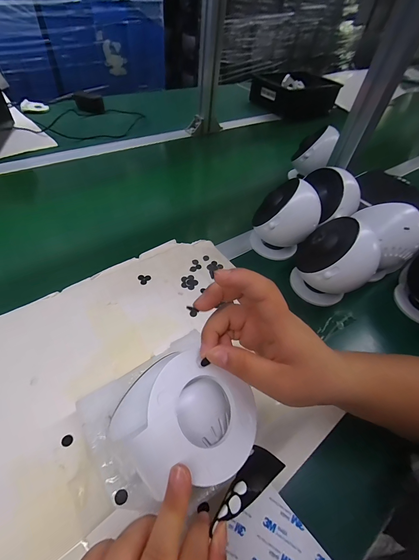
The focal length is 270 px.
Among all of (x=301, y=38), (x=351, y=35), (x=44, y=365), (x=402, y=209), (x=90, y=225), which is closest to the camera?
(x=44, y=365)

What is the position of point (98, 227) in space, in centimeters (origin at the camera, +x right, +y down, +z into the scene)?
(-49.0, -22.9, 119.3)

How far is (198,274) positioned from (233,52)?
1.34 m

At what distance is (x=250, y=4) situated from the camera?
1.20m

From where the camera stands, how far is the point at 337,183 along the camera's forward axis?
0.45 meters

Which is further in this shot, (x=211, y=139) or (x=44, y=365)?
(x=211, y=139)

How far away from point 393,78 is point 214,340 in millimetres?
499

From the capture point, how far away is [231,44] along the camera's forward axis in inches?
48.59

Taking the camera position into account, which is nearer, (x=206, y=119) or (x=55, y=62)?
(x=206, y=119)

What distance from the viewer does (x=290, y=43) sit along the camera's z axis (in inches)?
56.66

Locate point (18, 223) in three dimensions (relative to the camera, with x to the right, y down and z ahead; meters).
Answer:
(-0.751, -0.221, 1.065)

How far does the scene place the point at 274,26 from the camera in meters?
1.31

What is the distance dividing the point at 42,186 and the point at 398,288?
1212 millimetres

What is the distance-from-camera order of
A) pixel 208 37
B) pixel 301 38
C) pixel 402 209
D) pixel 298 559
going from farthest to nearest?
pixel 301 38
pixel 208 37
pixel 402 209
pixel 298 559

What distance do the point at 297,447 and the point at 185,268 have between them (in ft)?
0.92

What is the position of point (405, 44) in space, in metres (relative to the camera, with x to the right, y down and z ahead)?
(0.282, -0.339, 0.390)

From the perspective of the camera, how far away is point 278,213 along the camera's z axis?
403 mm

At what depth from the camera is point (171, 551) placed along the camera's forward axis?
144mm

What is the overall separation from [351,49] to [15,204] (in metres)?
2.25

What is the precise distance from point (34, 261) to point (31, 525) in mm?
1106

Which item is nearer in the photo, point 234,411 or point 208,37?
point 234,411

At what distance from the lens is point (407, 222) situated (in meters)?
0.39

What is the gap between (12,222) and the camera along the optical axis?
1052 mm
